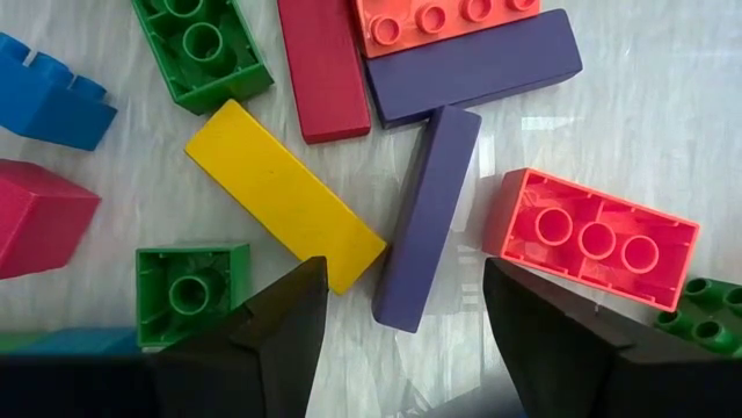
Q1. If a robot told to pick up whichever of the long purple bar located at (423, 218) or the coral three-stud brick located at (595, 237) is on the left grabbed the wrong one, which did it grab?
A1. The coral three-stud brick.

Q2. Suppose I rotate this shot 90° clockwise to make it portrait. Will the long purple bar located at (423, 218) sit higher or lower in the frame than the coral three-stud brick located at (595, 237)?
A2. Higher.

